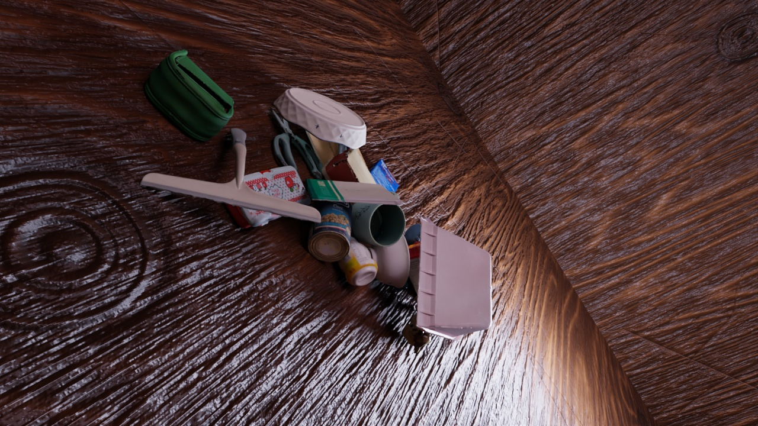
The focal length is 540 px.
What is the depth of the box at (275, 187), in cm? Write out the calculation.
Endpoints: (229, 212), (301, 178)
Physical span ≈ 13.1 cm
Span in the image = sqrt((301 - 229)^2 + (212 - 178)^2) = 80 px
Distance = focal length * physical span / span in the image = 540 * 13.1 / 80 = 88.4 cm
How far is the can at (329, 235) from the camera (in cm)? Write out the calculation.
Endpoints: (330, 201), (330, 262)
Physical span ≈ 10.9 cm
Span in the image = 262 - 201 = 61 px
Distance = focal length * physical span / span in the image = 540 * 10.9 / 61 = 96.5 cm
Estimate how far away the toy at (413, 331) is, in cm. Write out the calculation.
Endpoints: (409, 319), (427, 343)
Physical span ≈ 6.2 cm
Span in the image = sqrt((427 - 409)^2 + (343 - 319)^2) = 30 px
Distance = focal length * physical span / span in the image = 540 * 6.2 / 30 = 111.6 cm
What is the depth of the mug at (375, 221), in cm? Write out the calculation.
Endpoints: (351, 223), (405, 223)
Physical span ≈ 10.3 cm
Span in the image = 405 - 351 = 54 px
Distance = focal length * physical span / span in the image = 540 * 10.3 / 54 = 103.0 cm
